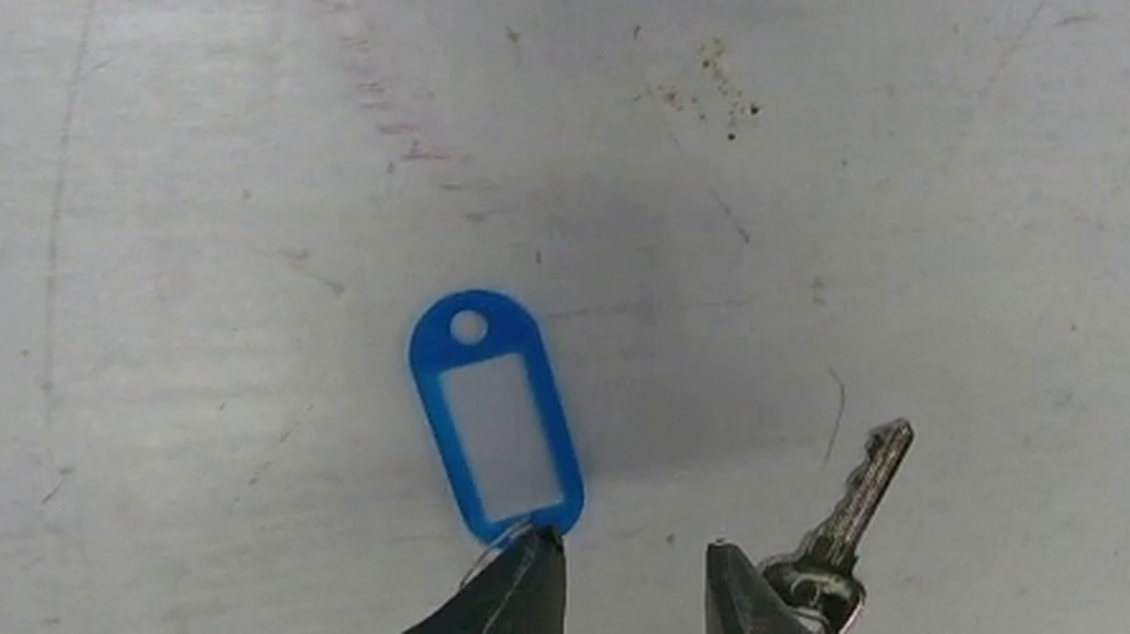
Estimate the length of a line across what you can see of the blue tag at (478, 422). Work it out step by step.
Actual size ≈ 2.2 cm
Edges: (435, 437), (558, 396)
Apparent size = sqrt((558 - 435)^2 + (437 - 396)^2) = 130 px
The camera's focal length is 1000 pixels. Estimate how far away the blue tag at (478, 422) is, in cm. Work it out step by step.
Distance = focal length * actual size / apparent size = 1000 * 2.2 / 130 = 16.9 cm
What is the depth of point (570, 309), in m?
0.165
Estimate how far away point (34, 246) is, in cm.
14.6
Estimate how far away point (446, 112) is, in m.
0.149
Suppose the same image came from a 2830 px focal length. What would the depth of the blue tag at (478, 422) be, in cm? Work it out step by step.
Distance = focal length * actual size / apparent size = 2830 * 2.2 / 130 = 47.9 cm
